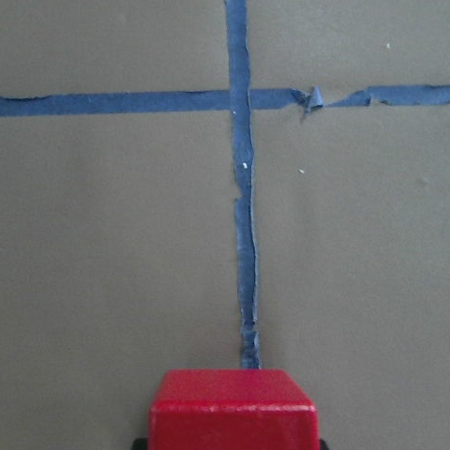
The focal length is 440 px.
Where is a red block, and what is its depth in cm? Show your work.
Position in the image: (203, 410)
Endpoints: (151, 409), (315, 409)
Size in the image = 315 - 151 = 164 px
Physical size ≈ 5.0 cm
Distance from the camera = focal length * physical size / size in the image = 440 * 5.0 / 164 = 13.4 cm
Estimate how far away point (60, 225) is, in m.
0.195
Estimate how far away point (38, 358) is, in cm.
18.6
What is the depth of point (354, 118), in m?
0.202
